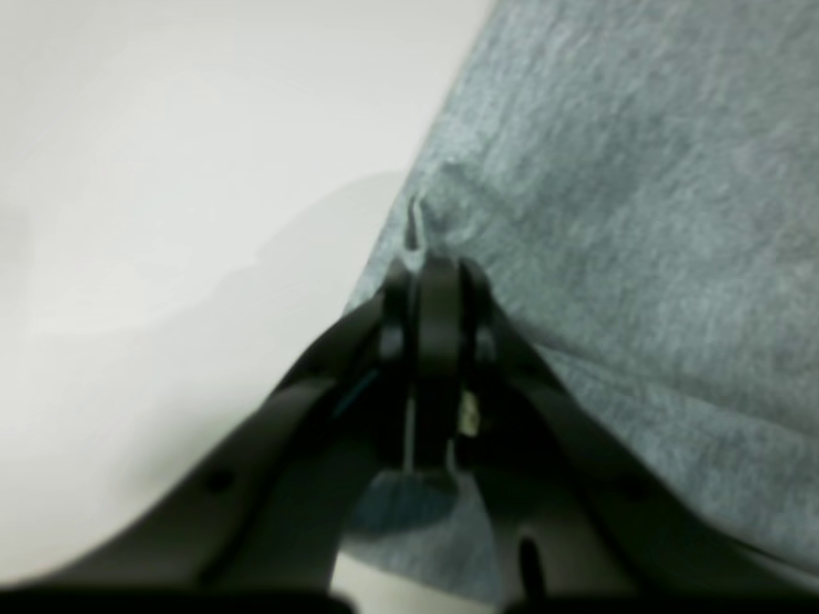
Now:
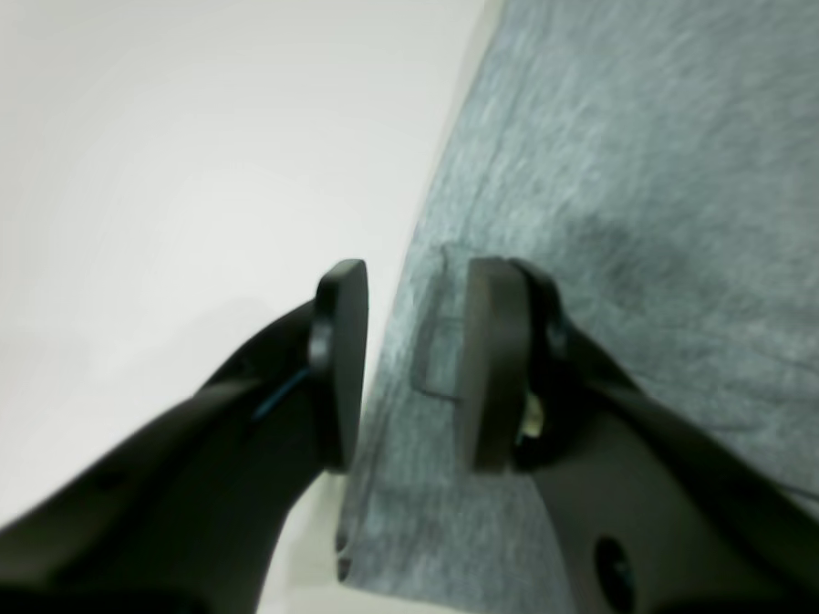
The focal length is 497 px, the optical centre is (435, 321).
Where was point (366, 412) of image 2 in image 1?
hidden
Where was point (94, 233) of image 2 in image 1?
[12, 47]
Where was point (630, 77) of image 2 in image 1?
out of view
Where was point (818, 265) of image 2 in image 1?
out of view
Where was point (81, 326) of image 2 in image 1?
out of view
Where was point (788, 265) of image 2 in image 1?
out of view
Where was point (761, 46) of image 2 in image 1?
out of view
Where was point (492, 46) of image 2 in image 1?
out of view
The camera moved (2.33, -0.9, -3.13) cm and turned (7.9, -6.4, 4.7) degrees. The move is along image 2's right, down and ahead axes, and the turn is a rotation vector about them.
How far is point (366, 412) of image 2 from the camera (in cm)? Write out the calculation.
In image 1: hidden, so can't triangulate
Estimated depth ≈ 16.3 cm
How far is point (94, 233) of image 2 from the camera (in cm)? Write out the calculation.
In image 1: (12, 47)
Lens distortion: too large to triangulate
Estimated depth ≈ 15.4 cm
